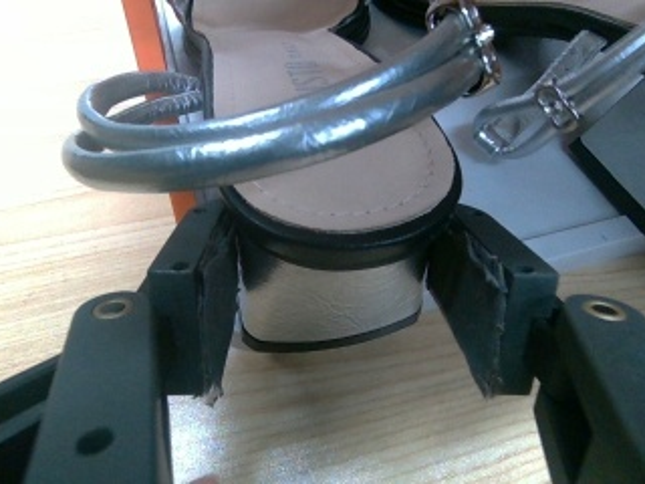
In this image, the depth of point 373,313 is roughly 3.8 in.
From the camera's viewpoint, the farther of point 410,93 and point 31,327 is point 31,327.
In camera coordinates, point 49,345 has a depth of 4.9 in.
